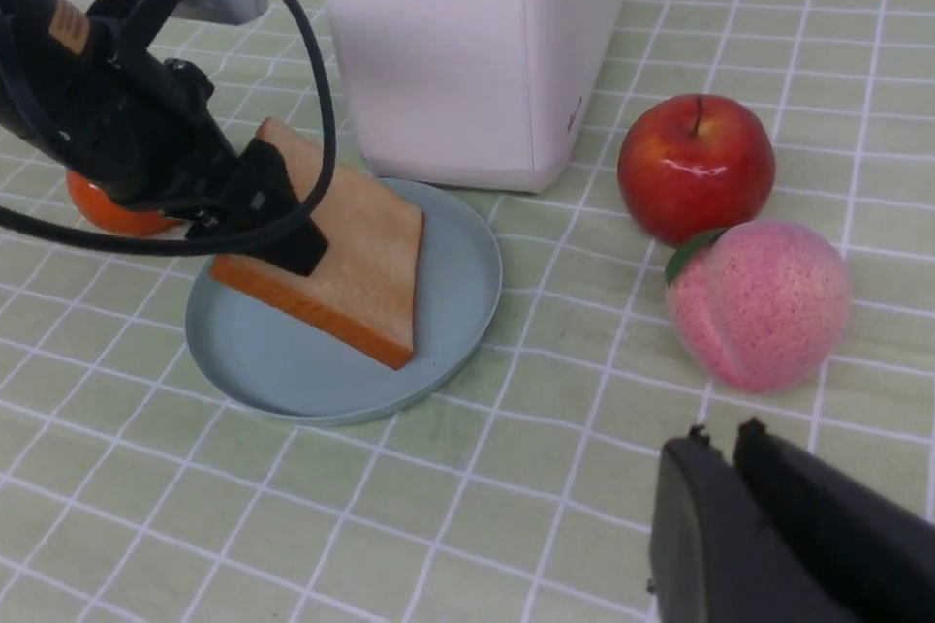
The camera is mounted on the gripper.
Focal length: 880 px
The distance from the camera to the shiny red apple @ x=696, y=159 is 46 centimeters.
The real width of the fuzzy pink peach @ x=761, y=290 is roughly 8 centimeters.
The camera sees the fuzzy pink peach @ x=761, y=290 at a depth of 39 centimeters.
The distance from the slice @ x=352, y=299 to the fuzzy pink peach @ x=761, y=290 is 20 centimeters.
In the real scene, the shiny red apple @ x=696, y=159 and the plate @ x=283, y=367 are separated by 25 centimeters, point to point.
